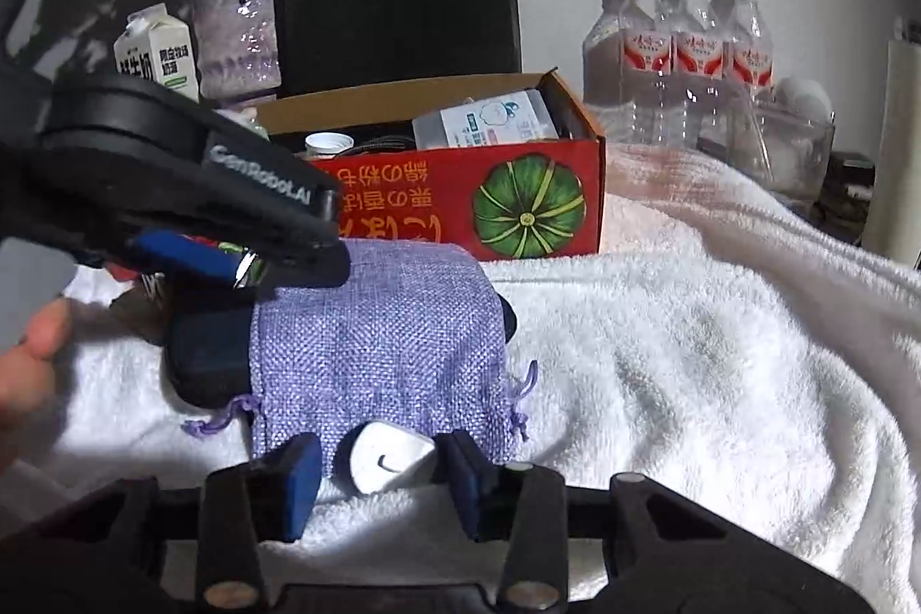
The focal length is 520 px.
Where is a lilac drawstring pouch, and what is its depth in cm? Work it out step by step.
Position in the image: (408, 344)
Edges: (250, 363), (505, 346)
Size in pixels = √((505 - 250)² + (363 - 346)²) = 256 px
Real size ≈ 9.3 cm
Depth = focal length · real size / size in pixels = 520 · 9.3 / 256 = 18.9 cm
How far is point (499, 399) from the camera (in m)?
0.171
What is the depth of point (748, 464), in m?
0.137
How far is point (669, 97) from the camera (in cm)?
47.8
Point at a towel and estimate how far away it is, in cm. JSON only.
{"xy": [729, 354], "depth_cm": 18.6}
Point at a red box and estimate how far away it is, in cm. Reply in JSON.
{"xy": [515, 201], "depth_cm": 24.9}
